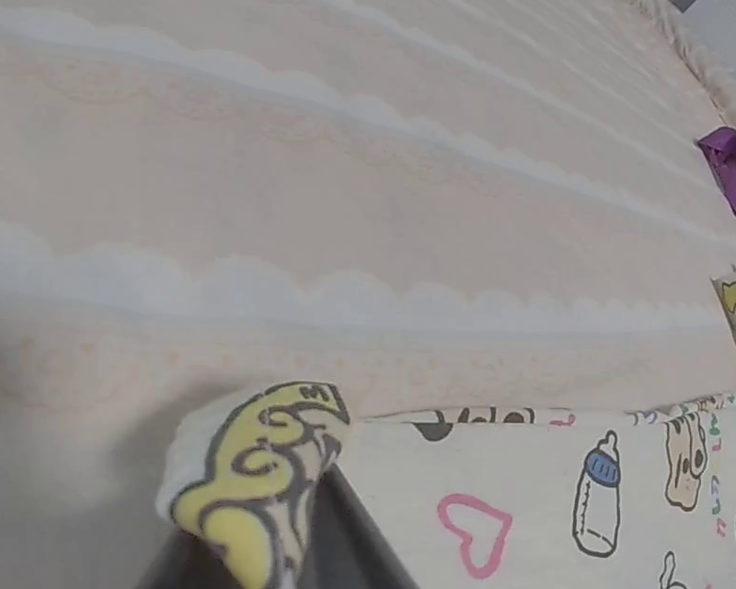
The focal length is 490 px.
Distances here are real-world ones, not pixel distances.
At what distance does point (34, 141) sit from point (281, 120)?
7.4 cm

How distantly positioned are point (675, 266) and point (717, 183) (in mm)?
397

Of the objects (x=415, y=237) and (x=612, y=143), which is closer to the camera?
(x=415, y=237)

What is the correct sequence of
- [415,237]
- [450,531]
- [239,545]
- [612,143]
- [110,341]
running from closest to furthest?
[239,545] < [110,341] < [450,531] < [415,237] < [612,143]

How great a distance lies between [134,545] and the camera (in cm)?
7.4

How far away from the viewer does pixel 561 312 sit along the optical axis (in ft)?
0.601

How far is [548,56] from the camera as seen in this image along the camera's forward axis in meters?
0.366

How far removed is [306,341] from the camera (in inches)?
4.42

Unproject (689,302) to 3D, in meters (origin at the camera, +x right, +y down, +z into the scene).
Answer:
(0.195, 0.012, 0.280)

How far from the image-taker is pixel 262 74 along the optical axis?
0.146 m

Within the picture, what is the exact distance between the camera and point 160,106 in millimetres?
116

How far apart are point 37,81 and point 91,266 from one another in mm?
55

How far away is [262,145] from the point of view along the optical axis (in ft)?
0.434

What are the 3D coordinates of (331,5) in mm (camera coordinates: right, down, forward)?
(-13, -131, 198)

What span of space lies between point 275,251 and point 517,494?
87 millimetres

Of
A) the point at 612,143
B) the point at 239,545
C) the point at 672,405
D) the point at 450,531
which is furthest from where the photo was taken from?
the point at 612,143

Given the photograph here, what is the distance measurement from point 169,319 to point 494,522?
0.088 m

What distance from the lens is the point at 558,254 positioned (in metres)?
0.203

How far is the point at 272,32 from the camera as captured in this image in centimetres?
16.2

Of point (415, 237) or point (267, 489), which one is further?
point (415, 237)

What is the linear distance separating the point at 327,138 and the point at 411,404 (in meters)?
0.084

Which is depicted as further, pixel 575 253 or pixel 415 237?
pixel 575 253

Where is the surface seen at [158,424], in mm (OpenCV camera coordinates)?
(-37, 25, 84)
